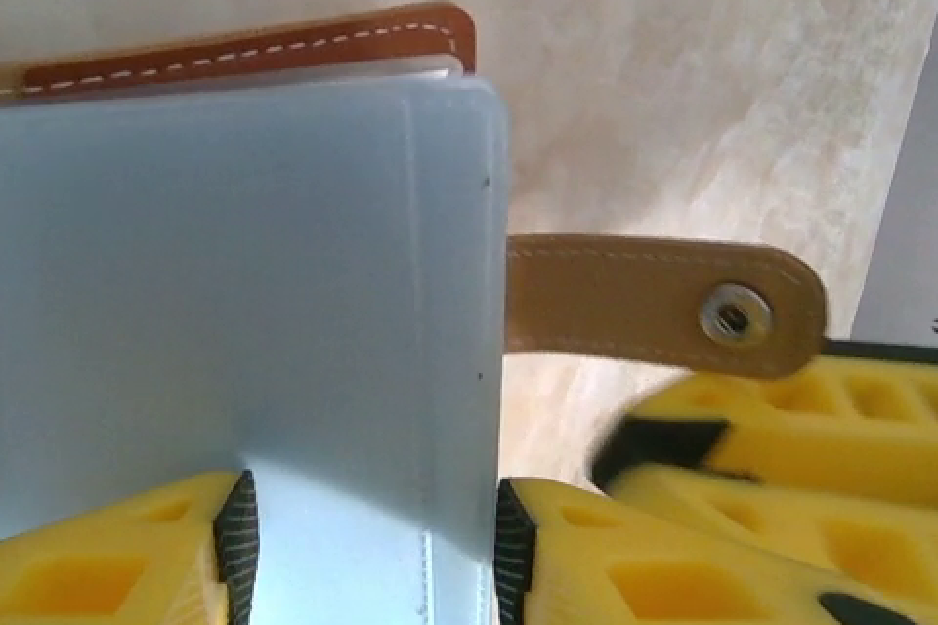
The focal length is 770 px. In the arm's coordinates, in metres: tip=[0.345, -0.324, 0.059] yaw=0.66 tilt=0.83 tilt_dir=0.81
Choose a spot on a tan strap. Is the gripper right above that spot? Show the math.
Tan strap: at (647, 309)
Going straight down, the gripper lands at: (376, 511)
Gap right in the image: about 0.047 m
Gap up in the image: about 0.014 m
Image right, in the arm's axes = (cos(yaw), sin(yaw)) = (cos(0.66), sin(0.66)) = (0.790, 0.613)
Image up, in the arm's axes = (-sin(yaw), cos(yaw)) = (-0.613, 0.790)
Move = gap right * image right + gap up * image up = 0.047 * (0.790, 0.613) + 0.014 * (-0.613, 0.790) = (0.029, 0.040) m
Target = tip + move = (0.345, -0.324) + (0.029, 0.040) = (0.374, -0.284) m
Length of the move = sqrt(0.029^2 + 0.040^2) = 0.049 m
Lined up (within 0.02 m)? 0.049 >= 0.02, so no
